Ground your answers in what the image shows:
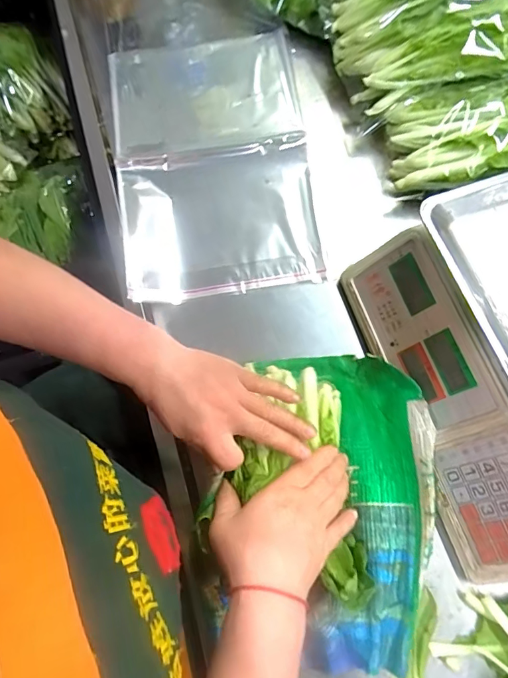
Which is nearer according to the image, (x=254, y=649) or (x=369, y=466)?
(x=254, y=649)

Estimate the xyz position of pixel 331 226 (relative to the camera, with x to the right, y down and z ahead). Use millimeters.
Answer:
(96, -138, 539)

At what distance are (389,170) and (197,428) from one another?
395 mm

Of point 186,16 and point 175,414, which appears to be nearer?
point 175,414

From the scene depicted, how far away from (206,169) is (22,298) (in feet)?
1.03

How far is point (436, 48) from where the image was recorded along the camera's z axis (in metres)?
0.49

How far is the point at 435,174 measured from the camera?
49.4 cm

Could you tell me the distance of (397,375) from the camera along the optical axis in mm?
422

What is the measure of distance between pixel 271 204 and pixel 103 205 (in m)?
0.28

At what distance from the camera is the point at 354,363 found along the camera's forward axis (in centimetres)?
44.7

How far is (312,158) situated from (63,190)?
13.82 inches

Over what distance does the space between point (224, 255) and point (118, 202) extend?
0.16 metres

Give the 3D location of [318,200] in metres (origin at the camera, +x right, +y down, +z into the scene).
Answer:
(0.080, -0.172, 0.546)

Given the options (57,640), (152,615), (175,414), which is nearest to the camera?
(57,640)

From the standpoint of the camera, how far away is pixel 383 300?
18.33 inches

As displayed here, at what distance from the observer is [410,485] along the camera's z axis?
1.317 ft

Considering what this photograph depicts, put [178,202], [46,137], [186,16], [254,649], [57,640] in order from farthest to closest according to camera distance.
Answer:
[46,137]
[186,16]
[178,202]
[254,649]
[57,640]

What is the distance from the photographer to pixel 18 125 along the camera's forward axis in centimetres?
71.4

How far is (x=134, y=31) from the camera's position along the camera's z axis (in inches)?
26.53

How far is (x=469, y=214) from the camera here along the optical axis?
408 mm

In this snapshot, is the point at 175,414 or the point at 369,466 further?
the point at 369,466

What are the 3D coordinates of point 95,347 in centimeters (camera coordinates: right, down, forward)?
(-13.1, 0.7, 36.3)

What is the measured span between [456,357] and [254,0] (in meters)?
0.56
